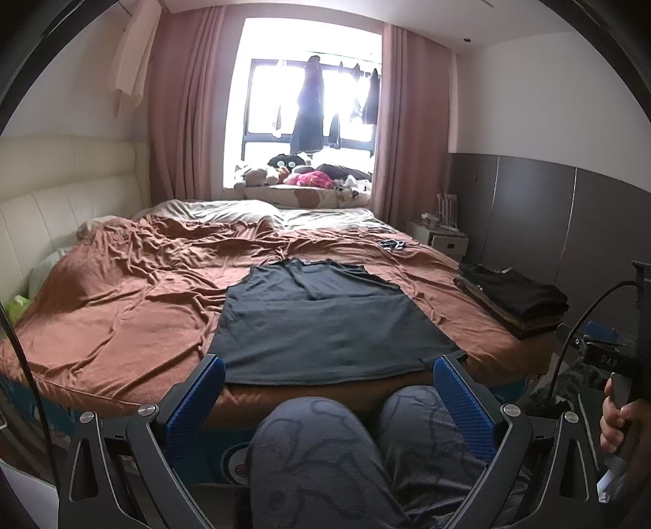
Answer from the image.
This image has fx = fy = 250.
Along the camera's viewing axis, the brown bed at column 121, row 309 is 49.4 cm out.
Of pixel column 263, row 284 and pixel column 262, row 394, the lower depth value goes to pixel column 262, row 394.
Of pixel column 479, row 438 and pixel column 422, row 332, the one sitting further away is pixel column 422, row 332.
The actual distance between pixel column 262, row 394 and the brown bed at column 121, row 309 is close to 48.3 cm.
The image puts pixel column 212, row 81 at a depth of 129.5 cm.
